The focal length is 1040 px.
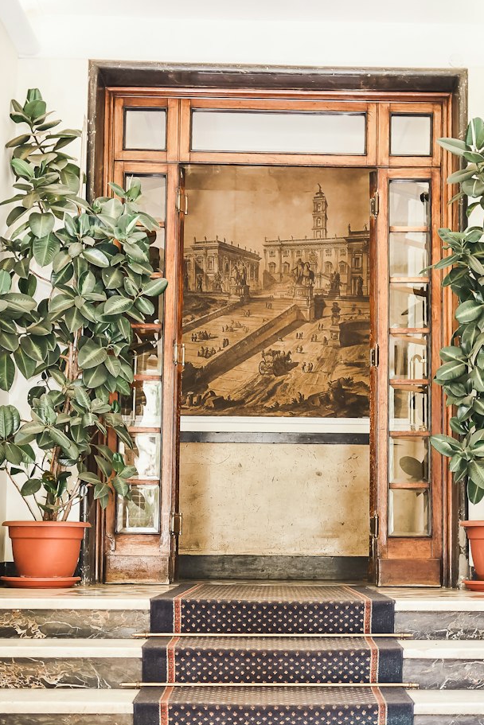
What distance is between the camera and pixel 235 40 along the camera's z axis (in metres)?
6.12

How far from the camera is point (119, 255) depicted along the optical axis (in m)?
5.48

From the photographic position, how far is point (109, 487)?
5.58 meters

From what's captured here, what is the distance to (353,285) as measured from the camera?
915 centimetres

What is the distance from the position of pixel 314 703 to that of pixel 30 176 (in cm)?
308

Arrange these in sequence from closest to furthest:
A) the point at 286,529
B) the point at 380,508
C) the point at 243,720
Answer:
the point at 243,720 < the point at 380,508 < the point at 286,529

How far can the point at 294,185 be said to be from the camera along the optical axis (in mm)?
9252

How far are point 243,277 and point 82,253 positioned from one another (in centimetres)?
391

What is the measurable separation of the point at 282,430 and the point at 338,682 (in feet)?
15.1

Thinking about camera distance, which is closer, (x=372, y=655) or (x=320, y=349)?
(x=372, y=655)

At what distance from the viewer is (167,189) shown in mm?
6248

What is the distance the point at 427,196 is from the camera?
6200mm

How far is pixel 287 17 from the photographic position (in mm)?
6090

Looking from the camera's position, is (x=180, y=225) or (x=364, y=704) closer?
(x=364, y=704)

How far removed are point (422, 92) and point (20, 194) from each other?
245 centimetres

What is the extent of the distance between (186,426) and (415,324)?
2.96 metres

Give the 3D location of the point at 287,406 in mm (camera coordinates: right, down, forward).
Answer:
(385, 369, 8759)

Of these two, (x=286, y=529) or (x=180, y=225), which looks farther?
(x=286, y=529)

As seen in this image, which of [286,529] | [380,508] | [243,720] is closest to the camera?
[243,720]

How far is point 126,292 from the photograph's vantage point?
5526mm

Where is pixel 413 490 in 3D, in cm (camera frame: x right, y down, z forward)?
(98, 73, 590)

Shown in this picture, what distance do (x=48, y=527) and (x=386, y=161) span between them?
288cm

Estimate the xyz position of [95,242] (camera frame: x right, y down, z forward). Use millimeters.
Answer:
(-764, -626, 5614)
